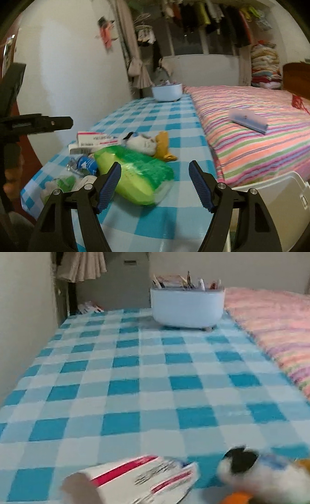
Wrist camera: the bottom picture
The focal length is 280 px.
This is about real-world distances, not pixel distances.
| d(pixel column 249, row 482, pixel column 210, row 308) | 22.9 in |
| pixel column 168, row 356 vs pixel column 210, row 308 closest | pixel column 168, row 356 |
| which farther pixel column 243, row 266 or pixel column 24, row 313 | pixel column 243, row 266 |
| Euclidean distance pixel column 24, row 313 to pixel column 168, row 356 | 31.2 in |
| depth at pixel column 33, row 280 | 47.4 in |
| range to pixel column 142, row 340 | 28.2 in |
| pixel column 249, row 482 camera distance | 9.1 in |
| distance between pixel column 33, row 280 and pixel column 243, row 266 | 80.7 in |
